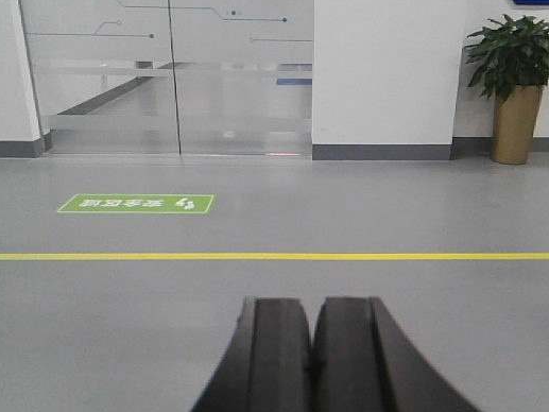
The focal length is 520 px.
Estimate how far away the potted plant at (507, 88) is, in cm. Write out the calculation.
True size ≈ 77.3 cm
Opposite edges: (492, 134), (532, 17)
Size in the image = √((532 − 492)² + (134 − 17)²) = 124 px
Depth = focal length × true size / size in the image = 520 × 77.3 / 124 = 324.2 cm
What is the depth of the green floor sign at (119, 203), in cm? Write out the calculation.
True size ≈ 75.2 cm
Opposite edges: (64, 203), (212, 203)
Size in the image = 212 − 64 = 148 px
Depth = focal length × true size / size in the image = 520 × 75.2 / 148 = 264.2 cm
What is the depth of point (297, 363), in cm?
10.4
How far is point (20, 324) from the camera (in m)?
1.712
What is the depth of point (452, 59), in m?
3.356
